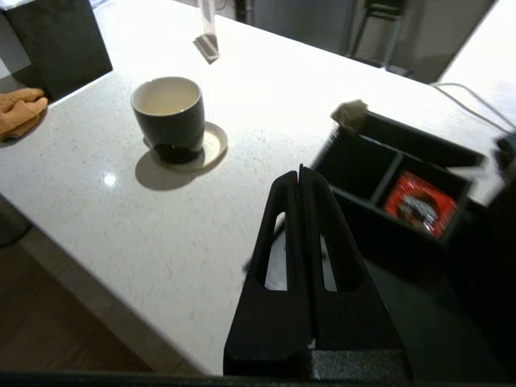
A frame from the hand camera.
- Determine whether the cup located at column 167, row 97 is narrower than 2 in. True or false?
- false
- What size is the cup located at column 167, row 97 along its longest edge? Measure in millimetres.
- ~119 mm
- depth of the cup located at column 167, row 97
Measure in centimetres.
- ~47.6 cm
